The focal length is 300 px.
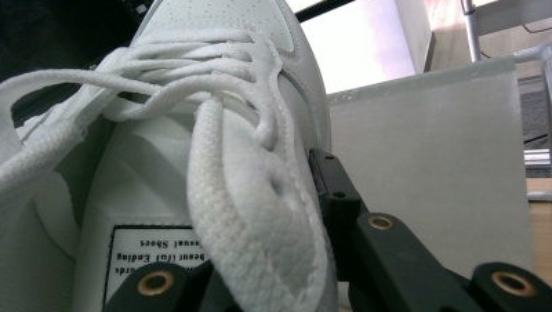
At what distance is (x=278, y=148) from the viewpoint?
82 mm

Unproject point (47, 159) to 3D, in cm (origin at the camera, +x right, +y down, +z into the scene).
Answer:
(-6.1, 0.1, 8.0)

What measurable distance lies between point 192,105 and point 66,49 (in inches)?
53.30

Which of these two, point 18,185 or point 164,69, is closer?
point 18,185

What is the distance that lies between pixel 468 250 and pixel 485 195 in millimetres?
41

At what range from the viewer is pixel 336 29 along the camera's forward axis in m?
1.68

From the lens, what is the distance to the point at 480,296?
0.06 metres

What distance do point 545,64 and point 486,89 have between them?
1.74 inches

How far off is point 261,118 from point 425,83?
11.49 inches

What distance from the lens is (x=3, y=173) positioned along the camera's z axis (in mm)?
73

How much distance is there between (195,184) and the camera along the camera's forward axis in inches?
2.57

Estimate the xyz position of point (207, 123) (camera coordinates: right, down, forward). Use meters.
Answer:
(-0.018, -0.008, 0.078)

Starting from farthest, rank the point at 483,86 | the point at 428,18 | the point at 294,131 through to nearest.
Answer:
the point at 428,18
the point at 483,86
the point at 294,131

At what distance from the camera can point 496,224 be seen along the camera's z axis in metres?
0.18

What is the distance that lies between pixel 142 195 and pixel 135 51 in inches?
2.32

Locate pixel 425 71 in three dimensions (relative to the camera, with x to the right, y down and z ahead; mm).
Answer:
(927, -526, 1857)

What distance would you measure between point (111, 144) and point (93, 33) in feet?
4.55

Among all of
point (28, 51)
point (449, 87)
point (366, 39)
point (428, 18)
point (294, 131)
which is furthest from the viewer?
point (428, 18)

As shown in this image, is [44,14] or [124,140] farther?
[44,14]

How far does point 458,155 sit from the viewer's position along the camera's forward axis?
0.745 ft

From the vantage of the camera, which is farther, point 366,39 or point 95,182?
point 366,39

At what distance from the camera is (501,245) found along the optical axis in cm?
16.7

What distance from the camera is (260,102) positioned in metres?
0.09
